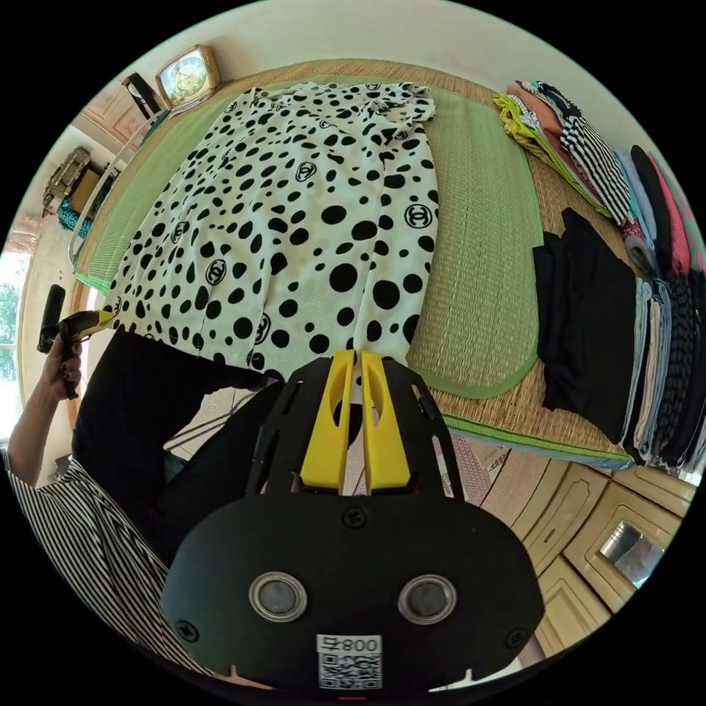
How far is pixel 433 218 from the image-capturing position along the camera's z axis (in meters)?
0.21

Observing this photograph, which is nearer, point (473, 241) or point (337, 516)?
point (337, 516)

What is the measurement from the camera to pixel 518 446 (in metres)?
0.21

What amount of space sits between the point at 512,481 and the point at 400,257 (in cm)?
129.5

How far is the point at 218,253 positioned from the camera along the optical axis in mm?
226

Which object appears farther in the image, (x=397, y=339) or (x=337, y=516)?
(x=397, y=339)

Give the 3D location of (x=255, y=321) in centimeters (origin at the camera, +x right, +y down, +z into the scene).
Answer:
(-11.3, -4.4, 21.8)

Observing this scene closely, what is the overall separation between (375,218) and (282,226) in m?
0.12

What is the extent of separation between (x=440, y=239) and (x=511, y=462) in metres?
1.17

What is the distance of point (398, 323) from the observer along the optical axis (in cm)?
21.2

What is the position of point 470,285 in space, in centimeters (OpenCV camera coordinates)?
(14.0, -8.8, 21.6)

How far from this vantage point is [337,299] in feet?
0.70

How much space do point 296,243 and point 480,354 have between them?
25.7 cm

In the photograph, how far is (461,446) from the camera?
2.721 feet

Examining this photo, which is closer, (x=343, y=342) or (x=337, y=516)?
(x=337, y=516)

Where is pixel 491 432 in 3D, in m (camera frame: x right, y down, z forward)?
(0.174, 0.093, 0.218)

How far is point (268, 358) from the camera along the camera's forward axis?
0.716ft

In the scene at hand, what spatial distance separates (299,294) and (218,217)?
210 millimetres

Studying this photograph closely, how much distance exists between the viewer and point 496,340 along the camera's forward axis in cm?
21.5

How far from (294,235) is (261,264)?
0.06m

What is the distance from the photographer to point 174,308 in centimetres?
22.4
